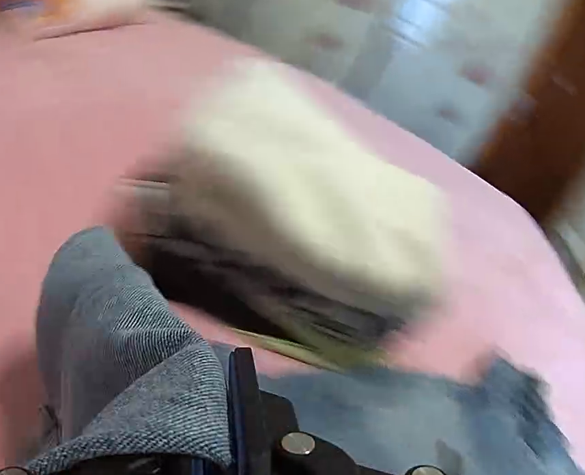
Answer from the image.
Question: As seen in the photo, which lies farther from the camera: the spot at x=213, y=210 or the spot at x=408, y=169?
Answer: spot at x=408, y=169

Question: Of the spot at x=179, y=177 and the spot at x=478, y=55, which has the smaller depth?
Answer: spot at x=179, y=177

Question: Would you say the spot at x=192, y=303 lies more than 0.84 m from where the camera is?
Answer: Nope.

